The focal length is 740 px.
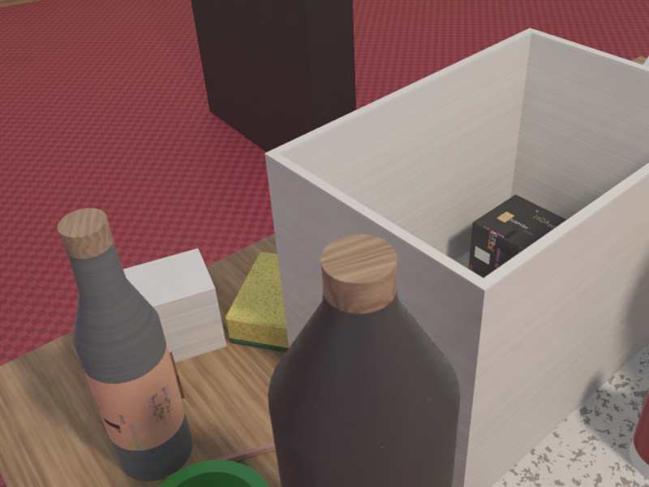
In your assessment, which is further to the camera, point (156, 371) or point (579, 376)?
point (579, 376)

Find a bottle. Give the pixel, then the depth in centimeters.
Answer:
(124,355), 49.2 centimeters

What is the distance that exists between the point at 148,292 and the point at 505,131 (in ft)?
1.201

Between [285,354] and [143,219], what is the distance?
185.5cm

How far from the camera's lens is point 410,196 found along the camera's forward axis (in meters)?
0.652

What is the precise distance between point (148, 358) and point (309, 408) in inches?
9.00

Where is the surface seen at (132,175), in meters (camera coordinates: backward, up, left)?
(-2.307, 0.212, 0.600)

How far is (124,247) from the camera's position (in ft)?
6.641

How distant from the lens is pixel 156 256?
198.3 centimetres

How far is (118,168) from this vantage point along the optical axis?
92.34 inches

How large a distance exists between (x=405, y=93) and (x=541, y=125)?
0.597 feet

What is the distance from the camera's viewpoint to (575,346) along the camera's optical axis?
21.08 inches

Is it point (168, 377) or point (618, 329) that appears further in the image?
point (618, 329)

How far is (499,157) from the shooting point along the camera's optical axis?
721mm

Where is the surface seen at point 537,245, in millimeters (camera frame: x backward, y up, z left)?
(-428, -1, -123)

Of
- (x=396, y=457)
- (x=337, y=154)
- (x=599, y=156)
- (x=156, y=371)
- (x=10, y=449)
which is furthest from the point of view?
(x=599, y=156)

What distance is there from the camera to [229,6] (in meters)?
2.164

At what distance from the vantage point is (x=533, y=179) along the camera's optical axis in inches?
29.03
